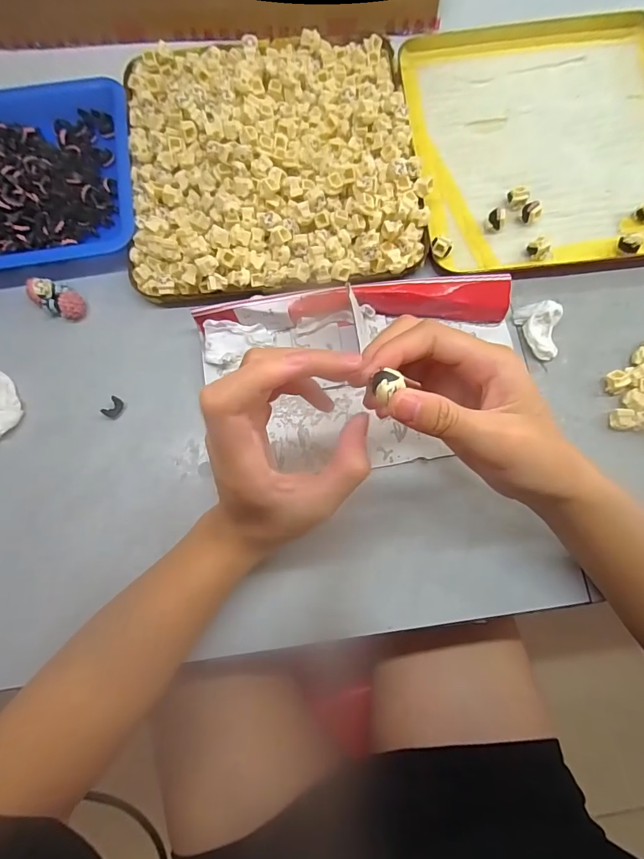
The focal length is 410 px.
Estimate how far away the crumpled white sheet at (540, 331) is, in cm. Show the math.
Edge pixels: (543, 300), (543, 363)
Real size ≈ 4.8 cm
Size in the image = 363 - 300 = 63 px
Depth = focal length × real size / size in the image = 410 × 4.8 / 63 = 31.2 cm
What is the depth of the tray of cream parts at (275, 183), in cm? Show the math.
Edge pixels: (131, 174), (422, 176)
Real size ≈ 24.1 cm
Size in the image = √((422 - 131)² + (176 - 174)²) = 291 px
Depth = focal length × real size / size in the image = 410 × 24.1 / 291 = 34.0 cm
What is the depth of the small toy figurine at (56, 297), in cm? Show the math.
Edge pixels: (26, 281), (86, 315)
Real size ≈ 5.4 cm
Size in the image = √((86 - 26)² + (315 - 281)²) = 69 px
Depth = focal length × real size / size in the image = 410 × 5.4 / 69 = 32.1 cm
